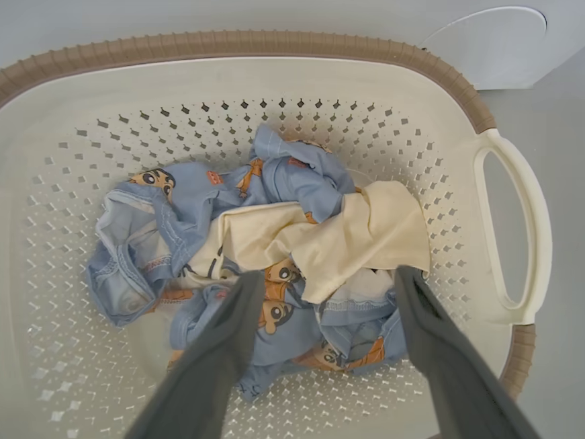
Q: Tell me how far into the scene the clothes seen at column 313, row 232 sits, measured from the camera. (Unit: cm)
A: Roughly 21.7 cm
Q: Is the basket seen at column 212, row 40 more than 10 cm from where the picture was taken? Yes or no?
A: Yes
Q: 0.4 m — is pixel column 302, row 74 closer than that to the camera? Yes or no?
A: Yes
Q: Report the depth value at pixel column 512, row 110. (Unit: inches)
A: Roughly 12.7 in
